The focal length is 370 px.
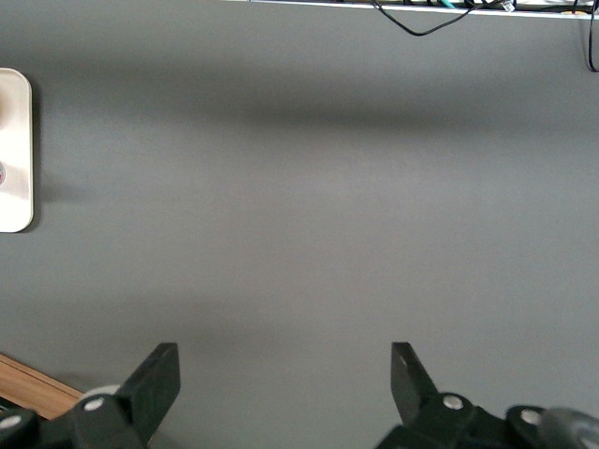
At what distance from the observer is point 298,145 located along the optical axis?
23.74 inches

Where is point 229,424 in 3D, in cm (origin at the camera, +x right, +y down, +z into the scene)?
(-13.0, 35.0, 64.4)

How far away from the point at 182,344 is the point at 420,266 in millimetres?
423

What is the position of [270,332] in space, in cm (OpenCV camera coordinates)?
(-5.9, 18.7, 62.6)

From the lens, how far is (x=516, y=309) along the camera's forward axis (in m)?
0.64

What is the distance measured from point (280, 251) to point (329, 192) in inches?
4.99

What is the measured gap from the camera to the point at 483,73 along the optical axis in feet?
1.99

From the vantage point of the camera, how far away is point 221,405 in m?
0.64

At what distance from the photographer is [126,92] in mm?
587

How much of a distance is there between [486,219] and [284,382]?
439mm

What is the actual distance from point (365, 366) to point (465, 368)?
17.5 cm

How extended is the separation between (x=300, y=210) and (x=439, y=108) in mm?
279

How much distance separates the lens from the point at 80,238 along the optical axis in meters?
0.60

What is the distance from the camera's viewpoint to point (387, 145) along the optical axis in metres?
0.61

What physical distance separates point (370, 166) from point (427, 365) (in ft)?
1.19

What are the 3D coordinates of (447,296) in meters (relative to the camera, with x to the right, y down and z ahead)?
(0.242, 0.128, 0.633)

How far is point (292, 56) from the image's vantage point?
59.3cm

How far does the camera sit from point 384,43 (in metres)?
0.60
